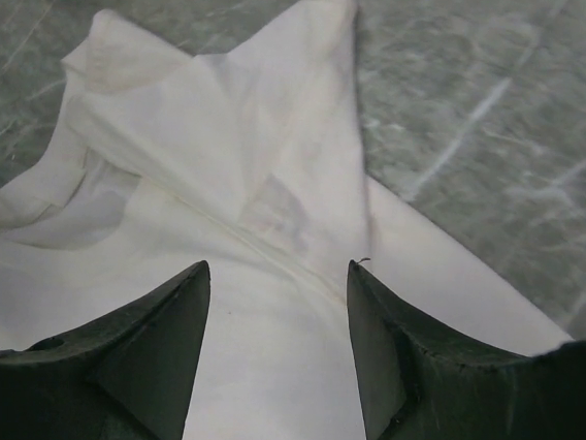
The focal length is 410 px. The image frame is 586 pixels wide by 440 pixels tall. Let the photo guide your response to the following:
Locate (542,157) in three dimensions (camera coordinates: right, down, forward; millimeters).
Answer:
(143, -36, 231)

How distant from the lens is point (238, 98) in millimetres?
265

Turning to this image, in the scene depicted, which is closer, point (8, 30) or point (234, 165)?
point (234, 165)

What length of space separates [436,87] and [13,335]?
0.338 m

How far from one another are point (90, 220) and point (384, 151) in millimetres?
198

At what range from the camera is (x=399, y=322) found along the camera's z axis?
0.292ft

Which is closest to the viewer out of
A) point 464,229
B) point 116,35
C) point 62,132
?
point 464,229

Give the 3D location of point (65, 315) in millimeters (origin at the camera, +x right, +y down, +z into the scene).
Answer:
(-161, 68, 284)

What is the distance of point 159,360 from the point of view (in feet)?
0.304

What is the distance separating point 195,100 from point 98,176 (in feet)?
0.267

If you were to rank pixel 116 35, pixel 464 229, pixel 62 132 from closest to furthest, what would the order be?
pixel 464 229 < pixel 116 35 < pixel 62 132

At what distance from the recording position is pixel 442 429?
59 mm

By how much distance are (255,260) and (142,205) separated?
0.273 feet

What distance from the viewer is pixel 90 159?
0.929 feet

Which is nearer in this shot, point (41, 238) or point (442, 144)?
point (442, 144)

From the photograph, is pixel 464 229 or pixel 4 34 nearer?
pixel 464 229

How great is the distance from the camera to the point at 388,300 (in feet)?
0.347

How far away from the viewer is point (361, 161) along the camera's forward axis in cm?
24.6

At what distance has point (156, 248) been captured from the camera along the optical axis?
0.269 m

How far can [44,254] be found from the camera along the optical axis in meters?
0.283

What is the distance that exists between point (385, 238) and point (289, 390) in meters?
0.111

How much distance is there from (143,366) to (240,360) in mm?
183

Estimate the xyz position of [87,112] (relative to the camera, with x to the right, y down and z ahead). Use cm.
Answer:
(-12.9, -6.7, 25.1)
